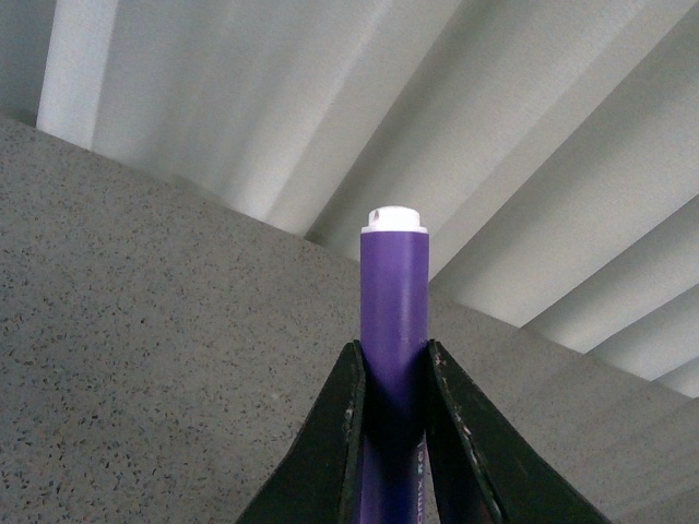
> From the point at column 150, row 259, how far is the point at column 309, row 202 (cm)? A rough figure will do.
15 centimetres
> How far do you reckon the point at column 222, row 418 is from the point at column 243, row 20 (cm)? A rough figure will do.
29 centimetres
> What is the direct line distance between the point at column 47, row 454 and the point at column 246, row 295 (cm)? A rough figure will do.
17 centimetres
